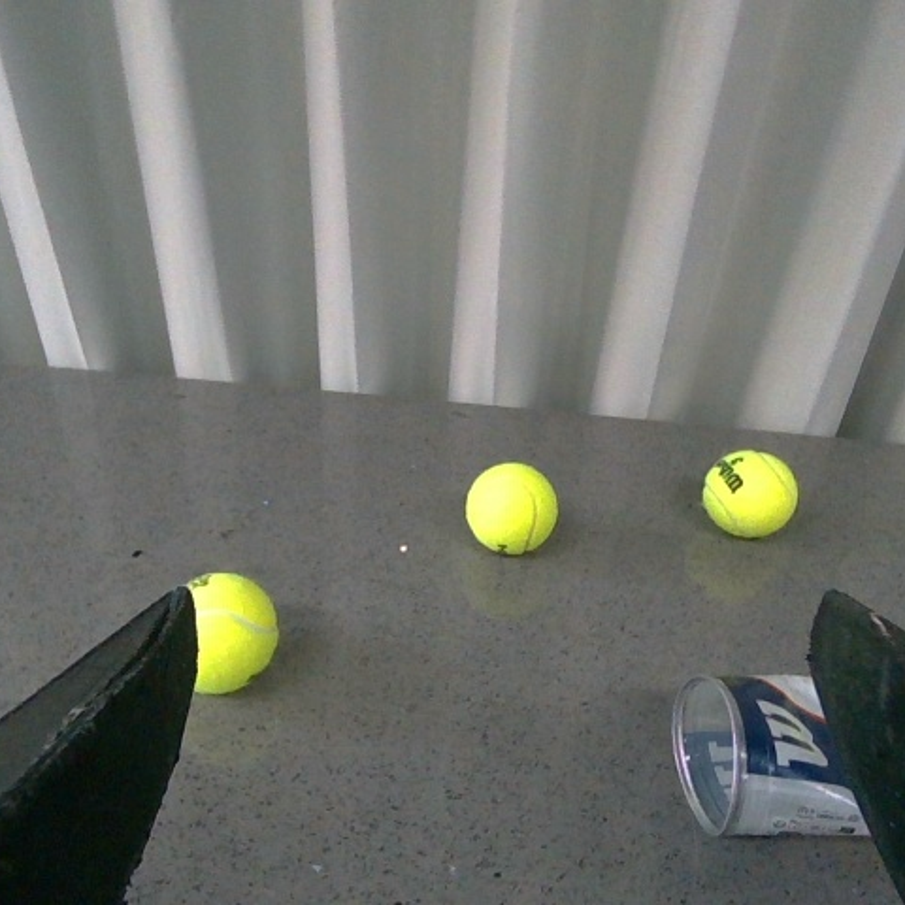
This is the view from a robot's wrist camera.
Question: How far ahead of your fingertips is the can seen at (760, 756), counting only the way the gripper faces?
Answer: roughly 0.149 m

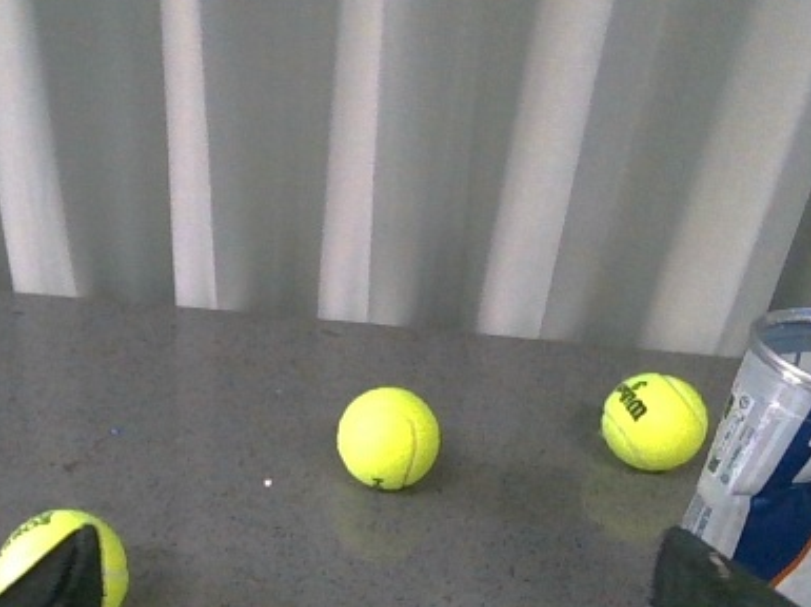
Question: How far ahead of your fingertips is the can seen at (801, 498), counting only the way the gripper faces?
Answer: roughly 0.176 m

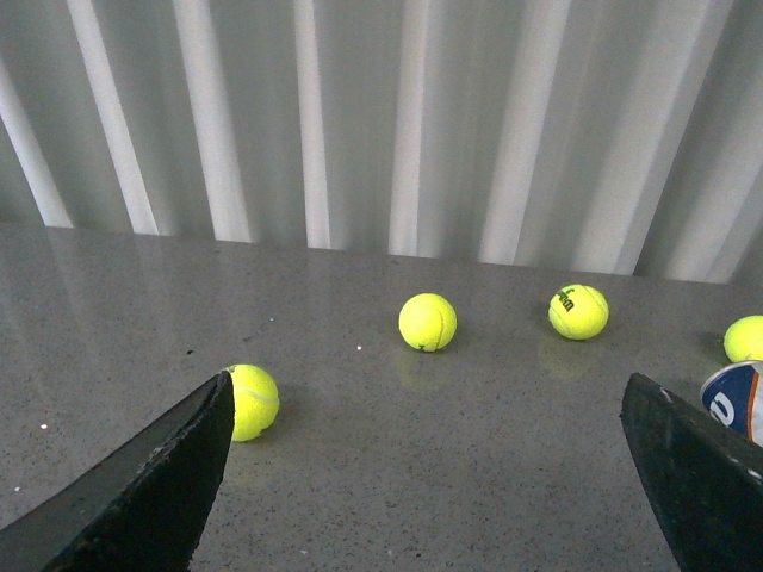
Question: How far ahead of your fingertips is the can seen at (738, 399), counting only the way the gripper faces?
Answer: roughly 0.223 m

